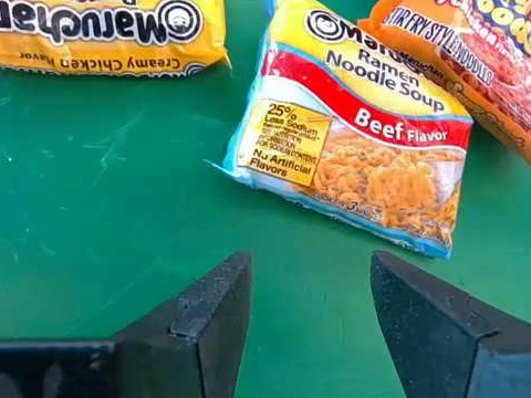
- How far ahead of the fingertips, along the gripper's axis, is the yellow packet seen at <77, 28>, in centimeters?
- Something like 9.0 centimeters.
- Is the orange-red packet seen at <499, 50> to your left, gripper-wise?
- no
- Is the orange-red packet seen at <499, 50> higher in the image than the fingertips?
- Yes.
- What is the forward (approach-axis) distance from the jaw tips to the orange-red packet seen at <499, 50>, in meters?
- Roughly 0.126 meters.
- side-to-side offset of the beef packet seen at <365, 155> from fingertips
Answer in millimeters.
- Roughly 32 millimeters to the right for the beef packet seen at <365, 155>.
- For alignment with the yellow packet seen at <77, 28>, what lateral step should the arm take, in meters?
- About 0.106 meters to the left.
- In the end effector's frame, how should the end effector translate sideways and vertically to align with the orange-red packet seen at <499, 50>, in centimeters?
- Aligning the claw with the orange-red packet seen at <499, 50> in gripper coordinates takes 11.6 centimeters to the right and 6.8 centimeters up.
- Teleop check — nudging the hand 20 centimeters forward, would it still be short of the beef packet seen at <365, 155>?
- no
